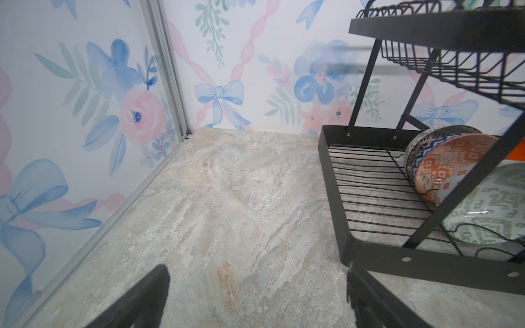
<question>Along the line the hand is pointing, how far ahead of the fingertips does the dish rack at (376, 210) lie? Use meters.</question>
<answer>0.184 m</answer>
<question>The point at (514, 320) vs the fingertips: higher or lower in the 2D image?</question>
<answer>Lower</answer>
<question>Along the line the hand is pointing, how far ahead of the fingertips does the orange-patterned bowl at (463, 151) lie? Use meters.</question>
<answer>0.187 m</answer>
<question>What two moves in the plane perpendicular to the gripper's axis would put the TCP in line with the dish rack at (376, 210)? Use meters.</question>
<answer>Right by 0.199 m, down by 0.113 m</answer>
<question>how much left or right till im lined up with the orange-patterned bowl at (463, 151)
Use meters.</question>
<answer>Right by 0.301 m</answer>
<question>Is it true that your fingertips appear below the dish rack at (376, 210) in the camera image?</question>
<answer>Yes</answer>
